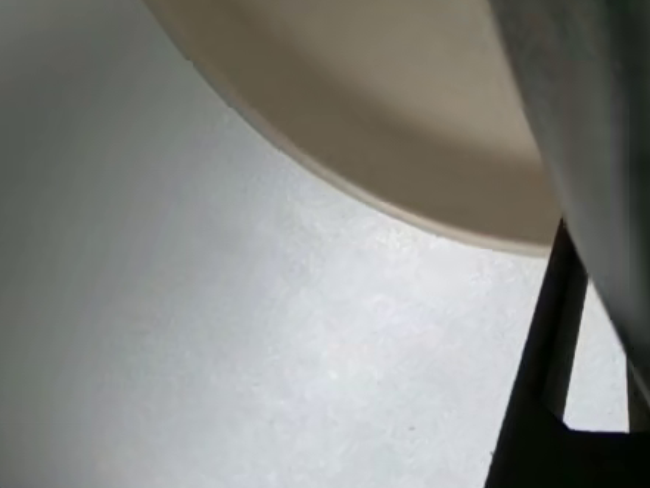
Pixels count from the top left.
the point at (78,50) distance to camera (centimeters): 23.5
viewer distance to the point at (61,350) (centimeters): 26.5
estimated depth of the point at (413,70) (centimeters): 22.2
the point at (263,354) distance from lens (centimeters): 26.4
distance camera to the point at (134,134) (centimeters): 24.2
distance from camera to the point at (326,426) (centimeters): 27.2
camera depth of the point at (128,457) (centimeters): 27.7
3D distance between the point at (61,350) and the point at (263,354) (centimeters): 4.9
